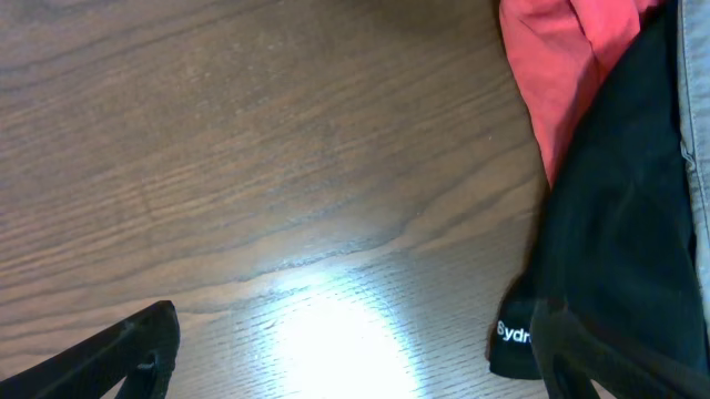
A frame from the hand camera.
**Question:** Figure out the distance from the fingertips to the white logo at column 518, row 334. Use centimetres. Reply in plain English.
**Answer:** The Euclidean distance from the gripper fingertips to the white logo at column 518, row 334 is 20.4 centimetres.

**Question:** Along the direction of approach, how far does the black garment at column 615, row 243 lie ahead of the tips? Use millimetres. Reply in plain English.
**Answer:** Only counting the approach direction, the black garment at column 615, row 243 is forward of the fingertip plane by 128 millimetres.

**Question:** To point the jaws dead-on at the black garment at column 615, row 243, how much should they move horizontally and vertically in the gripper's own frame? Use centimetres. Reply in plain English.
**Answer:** The sideways and vertical offset from the gripper's axis to the black garment at column 615, row 243 is 17.0 centimetres right and 5.2 centimetres down.

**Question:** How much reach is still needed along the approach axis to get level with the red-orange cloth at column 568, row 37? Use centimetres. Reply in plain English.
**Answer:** The approach depth from the fingertips to the red-orange cloth at column 568, row 37 is about 17.3 centimetres.

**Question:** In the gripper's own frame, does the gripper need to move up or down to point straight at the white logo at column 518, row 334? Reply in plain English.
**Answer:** To aim directly at the white logo at column 518, row 334, the end effector must shift, in its own frame, down.

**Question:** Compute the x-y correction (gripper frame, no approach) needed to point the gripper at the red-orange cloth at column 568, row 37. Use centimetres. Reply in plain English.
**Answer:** Aligning the claw with the red-orange cloth at column 568, row 37 in the gripper frame takes 13.4 centimetres right and 7.0 centimetres up.

